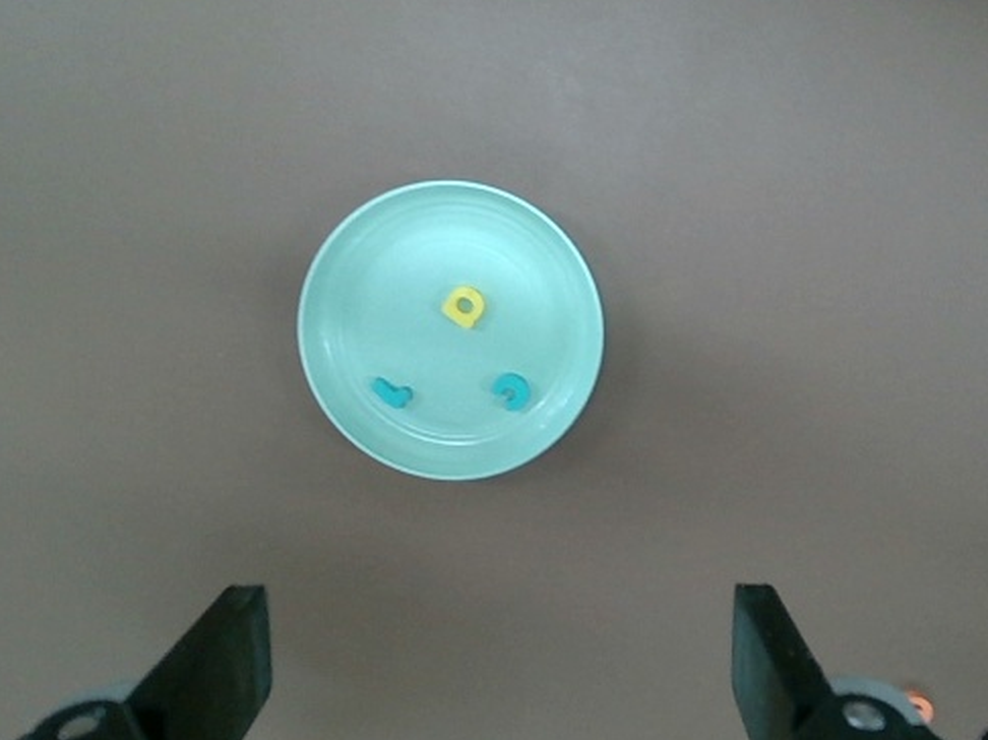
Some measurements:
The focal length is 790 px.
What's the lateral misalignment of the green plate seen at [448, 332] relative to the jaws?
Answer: About 61 mm to the left, I think.
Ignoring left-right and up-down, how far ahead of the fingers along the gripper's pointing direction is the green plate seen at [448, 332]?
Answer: 367 mm.
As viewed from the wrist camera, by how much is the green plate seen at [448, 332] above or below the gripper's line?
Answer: Offset is 11 mm up.
